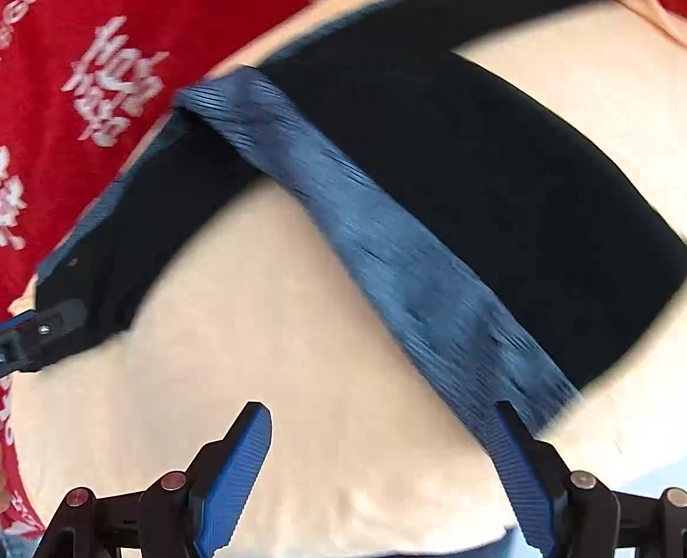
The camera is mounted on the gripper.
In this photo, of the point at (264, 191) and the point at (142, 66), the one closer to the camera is the point at (264, 191).
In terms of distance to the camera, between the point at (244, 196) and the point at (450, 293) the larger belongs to the point at (244, 196).
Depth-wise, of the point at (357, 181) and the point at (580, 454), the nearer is the point at (580, 454).
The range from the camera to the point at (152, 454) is 26.2 cm.
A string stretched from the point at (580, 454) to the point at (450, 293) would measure 11.3 cm.
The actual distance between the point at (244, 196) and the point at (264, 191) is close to 1.8 cm.
